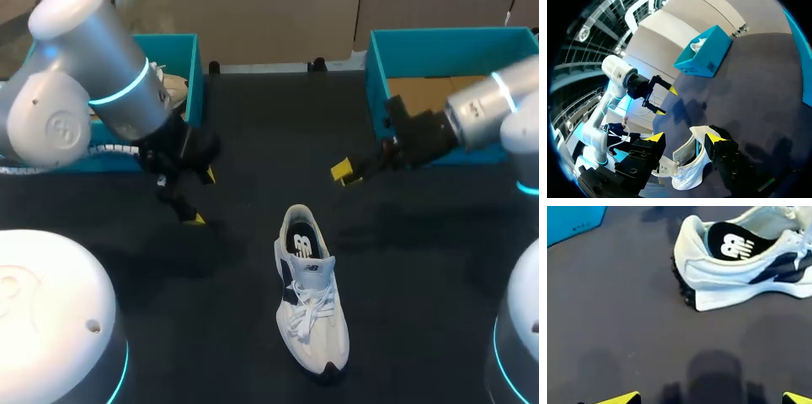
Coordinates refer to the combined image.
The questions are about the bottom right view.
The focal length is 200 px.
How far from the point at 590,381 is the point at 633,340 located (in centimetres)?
9.5

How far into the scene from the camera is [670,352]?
0.256 meters

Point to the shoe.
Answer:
[763,258]

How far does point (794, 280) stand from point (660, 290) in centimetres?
19.4

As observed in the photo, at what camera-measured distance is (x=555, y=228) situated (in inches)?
14.69

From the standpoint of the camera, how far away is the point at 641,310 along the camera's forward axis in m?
0.289

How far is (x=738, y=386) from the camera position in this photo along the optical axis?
0.728 feet

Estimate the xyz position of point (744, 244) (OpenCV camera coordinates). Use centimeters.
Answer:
(7.9, -7.7, 22.9)

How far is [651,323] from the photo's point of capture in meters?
0.278

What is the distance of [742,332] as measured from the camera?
0.819ft

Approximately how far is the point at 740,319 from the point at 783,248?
4.50 inches

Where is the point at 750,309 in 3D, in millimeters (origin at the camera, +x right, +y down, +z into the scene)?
(98, 6, 261)

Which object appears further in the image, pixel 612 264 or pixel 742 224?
pixel 612 264

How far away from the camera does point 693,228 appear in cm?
18.8

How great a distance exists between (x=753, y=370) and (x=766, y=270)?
0.125m

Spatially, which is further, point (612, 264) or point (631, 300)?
point (612, 264)

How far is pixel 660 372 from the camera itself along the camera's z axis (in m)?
0.247

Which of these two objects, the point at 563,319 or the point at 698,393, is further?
the point at 563,319
